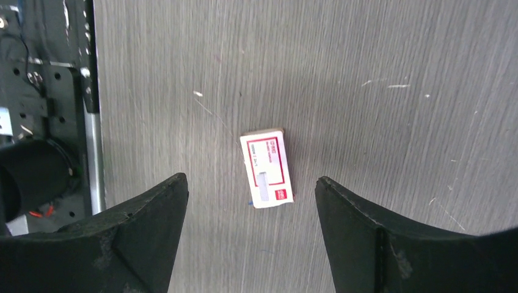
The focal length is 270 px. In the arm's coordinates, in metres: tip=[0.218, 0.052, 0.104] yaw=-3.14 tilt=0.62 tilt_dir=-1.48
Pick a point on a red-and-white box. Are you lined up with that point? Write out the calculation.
Red-and-white box: pixel (261, 143)
Going straight down, the gripper lands at: (258, 147)
Error right in the image ≈ 0.003 m
Error up in the image ≈ 0.004 m
Image right, in the arm's axes = (cos(yaw), sin(yaw)) = (cos(-3.14), sin(-3.14)) = (-1.000, -0.002)
Image up, in the arm's axes = (-sin(yaw), cos(yaw)) = (0.002, -1.000)
Move = error right × image right + error up × image up = 0.003 × (-1.000, -0.002) + 0.004 × (0.002, -1.000) = (-0.003, -0.004) m
Target = tip + move = (0.218, 0.052) + (-0.003, -0.004) = (0.215, 0.048) m
Length of the move = √((-0.003)² + (-0.004)²) = 0.005 m
Lined up (within 0.02 m)? 0.005 < 0.02, so yes
